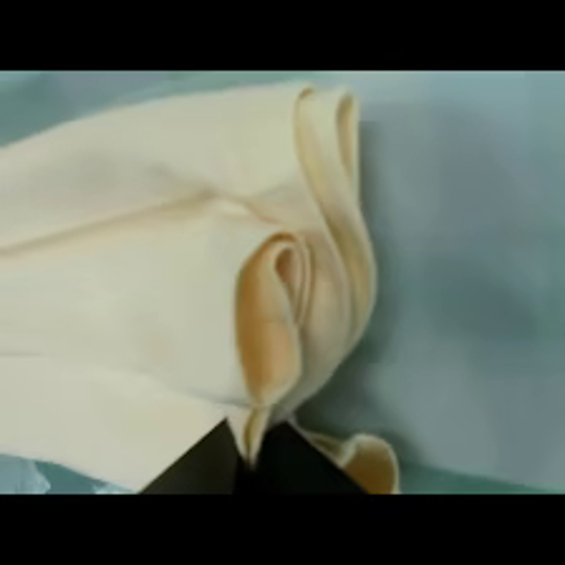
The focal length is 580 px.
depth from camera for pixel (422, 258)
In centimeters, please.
14.3 centimeters.
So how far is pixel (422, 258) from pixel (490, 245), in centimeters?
1.7 centimeters.
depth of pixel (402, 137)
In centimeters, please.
12.6 centimeters.
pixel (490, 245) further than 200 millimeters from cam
No.
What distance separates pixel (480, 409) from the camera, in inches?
6.3 inches.
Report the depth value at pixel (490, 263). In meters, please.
0.134 meters.
